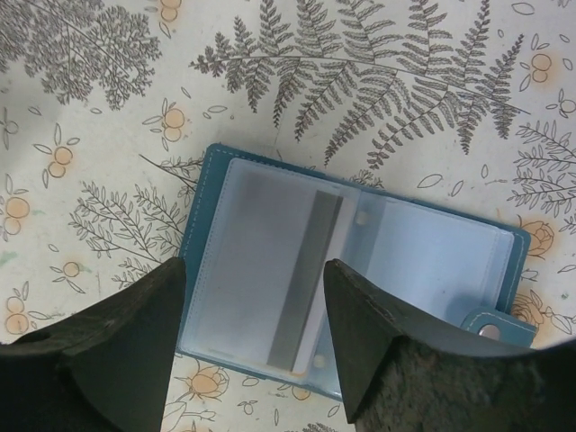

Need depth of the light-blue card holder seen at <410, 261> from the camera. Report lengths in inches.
7.1 inches
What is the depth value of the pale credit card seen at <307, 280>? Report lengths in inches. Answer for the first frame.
7.2 inches
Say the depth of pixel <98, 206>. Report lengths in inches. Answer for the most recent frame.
7.5 inches
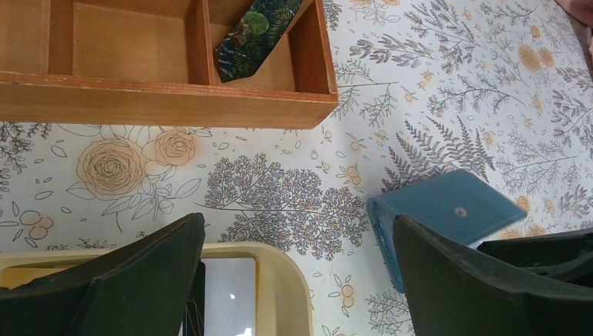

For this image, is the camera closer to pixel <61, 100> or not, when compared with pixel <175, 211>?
Yes
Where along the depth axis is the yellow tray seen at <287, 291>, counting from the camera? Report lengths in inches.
8.2 inches
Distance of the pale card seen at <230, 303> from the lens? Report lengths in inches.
8.0 inches
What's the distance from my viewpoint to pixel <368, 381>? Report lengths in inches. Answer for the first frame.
3.6 inches
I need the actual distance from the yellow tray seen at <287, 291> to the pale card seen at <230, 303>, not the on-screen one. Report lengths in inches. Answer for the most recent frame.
1.4 inches
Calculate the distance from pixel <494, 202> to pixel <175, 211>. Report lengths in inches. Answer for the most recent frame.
9.7 inches
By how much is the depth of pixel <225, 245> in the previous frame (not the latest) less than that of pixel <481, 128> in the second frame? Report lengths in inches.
6.9 inches
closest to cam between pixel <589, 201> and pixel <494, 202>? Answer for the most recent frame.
Pixel <494, 202>
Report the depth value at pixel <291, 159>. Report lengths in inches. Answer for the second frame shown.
10.4 inches
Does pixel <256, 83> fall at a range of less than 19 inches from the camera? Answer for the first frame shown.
Yes
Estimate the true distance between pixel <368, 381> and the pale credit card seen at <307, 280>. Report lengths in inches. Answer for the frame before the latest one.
3.6 inches
